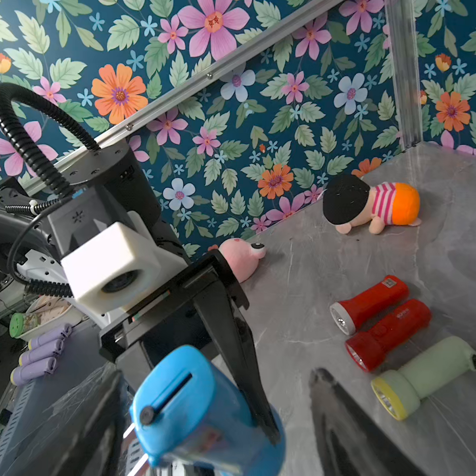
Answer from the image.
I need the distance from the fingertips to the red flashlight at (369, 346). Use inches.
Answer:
Roughly 14.1 inches.
